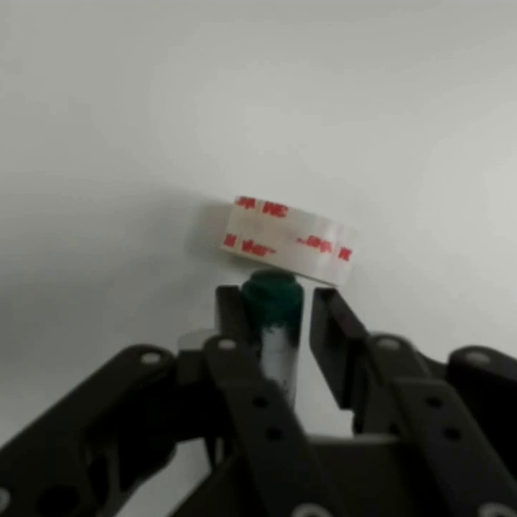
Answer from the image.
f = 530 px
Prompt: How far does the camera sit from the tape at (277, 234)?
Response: About 6.5 inches.

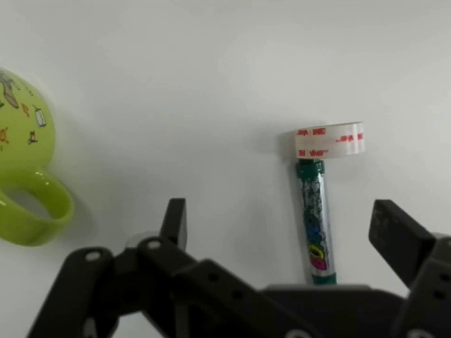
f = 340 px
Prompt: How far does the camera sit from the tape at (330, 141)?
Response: About 8.2 inches.

